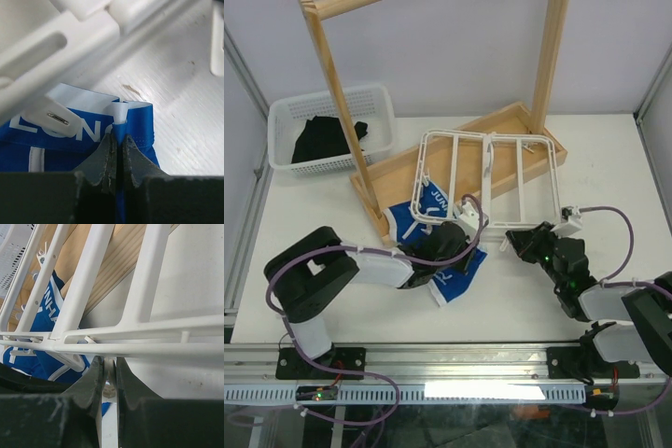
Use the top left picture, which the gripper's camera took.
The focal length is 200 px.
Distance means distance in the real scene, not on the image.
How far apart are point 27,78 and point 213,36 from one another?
0.09 metres

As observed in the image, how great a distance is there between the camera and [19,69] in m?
0.08

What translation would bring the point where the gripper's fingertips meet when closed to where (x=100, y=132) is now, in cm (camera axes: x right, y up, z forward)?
(-1.5, 1.0, 0.4)

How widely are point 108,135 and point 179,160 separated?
0.209 ft

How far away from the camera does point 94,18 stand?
8.0cm

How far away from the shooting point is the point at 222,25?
0.10m

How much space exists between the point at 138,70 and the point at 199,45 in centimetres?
5.7

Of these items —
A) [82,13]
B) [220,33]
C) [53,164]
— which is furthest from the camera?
[53,164]

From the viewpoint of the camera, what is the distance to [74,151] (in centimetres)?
15.0

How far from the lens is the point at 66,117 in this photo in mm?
127

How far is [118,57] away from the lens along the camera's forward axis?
0.16 m

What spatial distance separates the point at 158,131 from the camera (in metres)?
0.16

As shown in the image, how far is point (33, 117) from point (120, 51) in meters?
0.09

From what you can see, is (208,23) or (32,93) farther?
(208,23)

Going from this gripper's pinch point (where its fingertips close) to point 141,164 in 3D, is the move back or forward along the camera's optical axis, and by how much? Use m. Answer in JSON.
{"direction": "back", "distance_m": 0.060}

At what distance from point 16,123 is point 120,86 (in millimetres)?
81

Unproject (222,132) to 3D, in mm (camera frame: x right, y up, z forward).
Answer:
(91, -17, 161)

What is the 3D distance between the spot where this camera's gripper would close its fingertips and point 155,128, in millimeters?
32

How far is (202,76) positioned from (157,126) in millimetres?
57

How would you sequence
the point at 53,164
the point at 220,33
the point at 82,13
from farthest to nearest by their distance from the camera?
1. the point at 53,164
2. the point at 220,33
3. the point at 82,13

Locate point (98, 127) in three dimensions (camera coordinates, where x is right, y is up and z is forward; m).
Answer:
(-0.010, -0.013, 0.152)

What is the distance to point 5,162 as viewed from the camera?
0.15 metres

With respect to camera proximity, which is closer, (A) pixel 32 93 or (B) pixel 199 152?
(A) pixel 32 93

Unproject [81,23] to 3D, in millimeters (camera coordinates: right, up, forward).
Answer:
(-12, 34, 80)

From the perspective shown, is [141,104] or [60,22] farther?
[141,104]

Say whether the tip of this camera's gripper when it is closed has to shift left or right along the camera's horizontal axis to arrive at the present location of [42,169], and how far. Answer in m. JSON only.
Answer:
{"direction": "left", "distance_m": 0.056}

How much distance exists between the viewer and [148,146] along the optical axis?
0.15m
